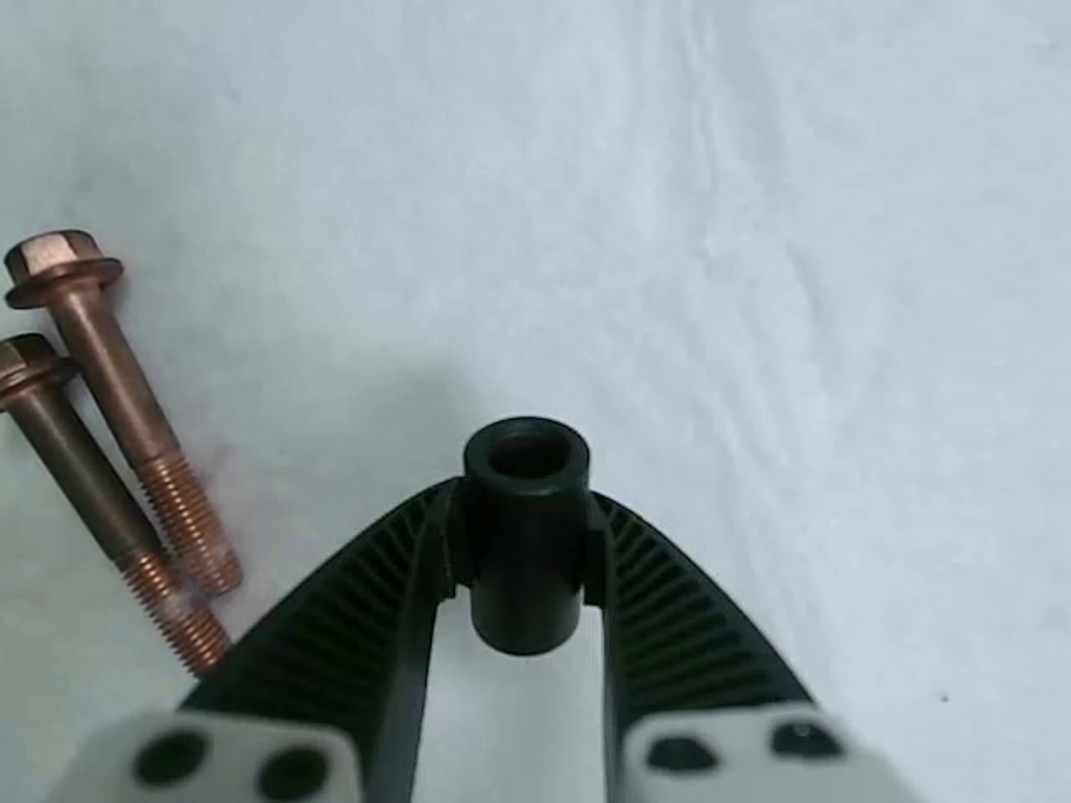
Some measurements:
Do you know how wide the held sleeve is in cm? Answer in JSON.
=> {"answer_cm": 2.5}
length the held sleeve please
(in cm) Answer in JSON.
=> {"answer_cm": 4.2}
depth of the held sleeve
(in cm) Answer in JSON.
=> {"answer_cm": 12.4}
